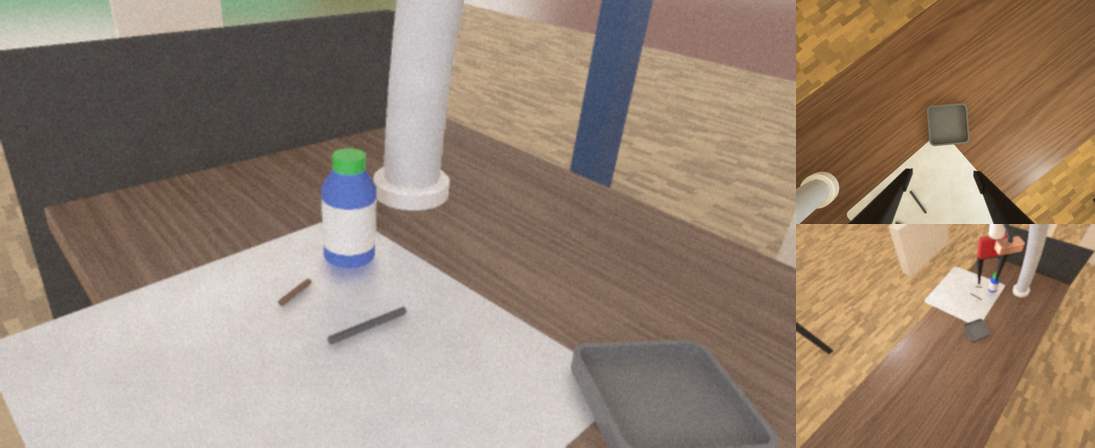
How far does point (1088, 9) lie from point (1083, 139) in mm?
374

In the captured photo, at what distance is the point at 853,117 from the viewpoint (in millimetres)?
460

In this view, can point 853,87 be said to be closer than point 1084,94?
Yes

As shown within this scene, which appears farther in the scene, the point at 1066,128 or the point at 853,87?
the point at 1066,128

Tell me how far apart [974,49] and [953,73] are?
8.9 centimetres

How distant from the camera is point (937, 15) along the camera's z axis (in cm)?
46.5

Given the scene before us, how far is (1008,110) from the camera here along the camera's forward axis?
1.577ft

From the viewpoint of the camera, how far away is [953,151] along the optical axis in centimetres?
47.4

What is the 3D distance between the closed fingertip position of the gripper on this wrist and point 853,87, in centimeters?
39.8

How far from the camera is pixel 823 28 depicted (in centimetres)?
119.9

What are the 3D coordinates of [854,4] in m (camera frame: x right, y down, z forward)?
(-0.643, -0.764, 1.205)

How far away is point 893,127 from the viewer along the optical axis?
0.466 m

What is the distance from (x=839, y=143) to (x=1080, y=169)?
1.627 metres

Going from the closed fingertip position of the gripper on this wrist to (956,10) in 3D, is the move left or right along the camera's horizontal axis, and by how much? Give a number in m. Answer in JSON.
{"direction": "right", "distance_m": 0.033}

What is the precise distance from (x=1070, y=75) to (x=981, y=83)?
259 millimetres

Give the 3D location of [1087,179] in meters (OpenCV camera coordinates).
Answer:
(1.103, 0.525, 1.322)

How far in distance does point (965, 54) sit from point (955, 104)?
0.143 meters

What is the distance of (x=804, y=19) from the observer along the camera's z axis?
1191mm

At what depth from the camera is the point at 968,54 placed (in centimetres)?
47.1

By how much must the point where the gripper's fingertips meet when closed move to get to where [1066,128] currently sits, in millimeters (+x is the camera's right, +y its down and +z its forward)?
(353, -13, 318)

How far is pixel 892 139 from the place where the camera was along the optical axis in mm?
467

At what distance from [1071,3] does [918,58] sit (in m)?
0.461

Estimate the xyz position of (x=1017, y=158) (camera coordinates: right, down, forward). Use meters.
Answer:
(0.205, 0.132, 0.485)
